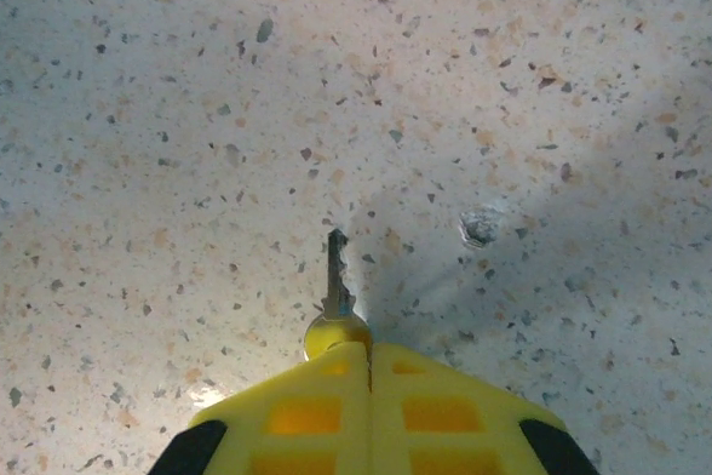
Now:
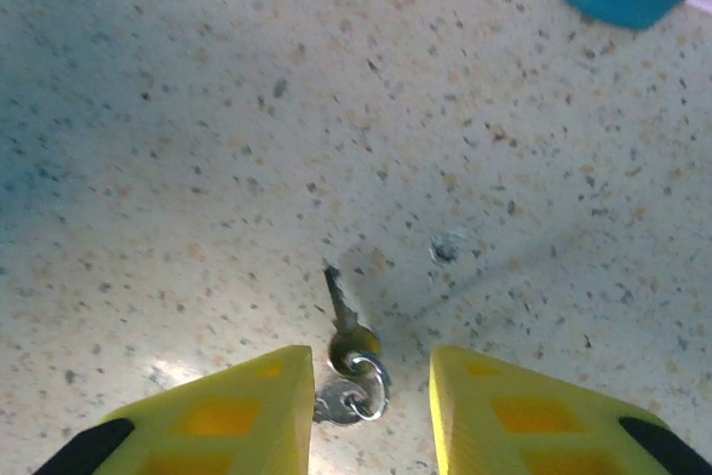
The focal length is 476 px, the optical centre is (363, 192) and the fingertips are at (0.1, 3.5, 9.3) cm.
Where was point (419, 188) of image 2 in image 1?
[444, 150]
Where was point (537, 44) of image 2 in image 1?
out of view
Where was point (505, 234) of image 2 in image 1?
[559, 207]
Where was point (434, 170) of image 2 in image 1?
[462, 125]
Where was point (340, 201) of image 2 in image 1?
[343, 170]
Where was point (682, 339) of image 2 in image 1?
out of view
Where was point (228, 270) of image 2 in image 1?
[204, 262]
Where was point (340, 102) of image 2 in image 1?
[340, 44]
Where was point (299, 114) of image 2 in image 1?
[289, 62]
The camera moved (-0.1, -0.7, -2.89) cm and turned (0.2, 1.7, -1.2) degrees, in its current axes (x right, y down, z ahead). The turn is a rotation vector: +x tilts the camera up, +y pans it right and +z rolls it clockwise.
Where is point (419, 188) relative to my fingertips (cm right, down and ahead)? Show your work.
In image 1: (444, 150)
Lens distortion: small
With the camera's turn undone = (444, 150) rotated by (-0.2, -1.7, 1.2) degrees = (430, 153)
Shift in y = 153 - 188 = -35 px
Pixels from centre = 153 - 192 = -39 px
Depth = (focal length * move down - pixels from centre * move ahead) / shift = (476 * (-0.7) - (-39) * (-2.89)) / (-35) = (-333.2 - 112.71) / (-35) = -445.91 / (-35) = 12.7 cm
Right of the camera = (x - centre x) * depth / focal length = (419 - 363) * 12.7 / 476 = 1.5 cm
Down from the camera = (y - centre y) * depth / focal length = (188 - 192) * 12.7 / 476 = -0.1 cm
Offset = (right, down, depth) - fingertips = (1.5, -0.1, 12.7) - (0.1, 3.5, 9.3) = (1.4, -3.6, 3.4) cm
If I closed now, would that point be between the fingertips? no
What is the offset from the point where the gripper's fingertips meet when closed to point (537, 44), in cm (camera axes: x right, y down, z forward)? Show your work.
In image 1: out of view, so can't triangulate
Depth by eye ~ 12.6 cm
Right of the camera = (x - centre x) * depth / focal length = (537 - 363) * 12.6 / 476 = 4.6 cm
Down from the camera = (y - centre y) * depth / focal length = (44 - 192) * 12.6 / 476 = -3.9 cm
Offset = (right, down, depth) - fingertips = (4.6, -3.9, 12.6) - (0.1, 3.5, 9.3) = (4.5, -7.4, 3.3) cm
If I closed now, would that point be between the fingertips? no
